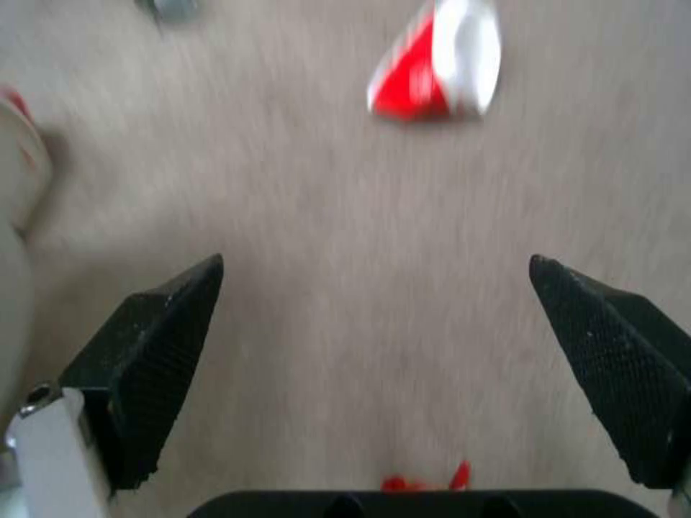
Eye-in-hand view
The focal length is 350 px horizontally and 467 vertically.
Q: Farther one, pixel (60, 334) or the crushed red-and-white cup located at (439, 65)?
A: The crushed red-and-white cup located at (439, 65) is further.
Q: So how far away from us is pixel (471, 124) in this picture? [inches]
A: I'd say 10.8 in.
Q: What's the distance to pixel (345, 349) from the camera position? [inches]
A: About 8.5 in from the camera.
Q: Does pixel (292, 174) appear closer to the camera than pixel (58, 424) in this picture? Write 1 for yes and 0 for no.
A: 0
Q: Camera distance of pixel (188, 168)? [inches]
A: Roughly 11.1 in.
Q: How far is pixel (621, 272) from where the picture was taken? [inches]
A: 8.6 in.
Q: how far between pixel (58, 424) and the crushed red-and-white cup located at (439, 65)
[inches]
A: Roughly 11.6 in in a straight line.
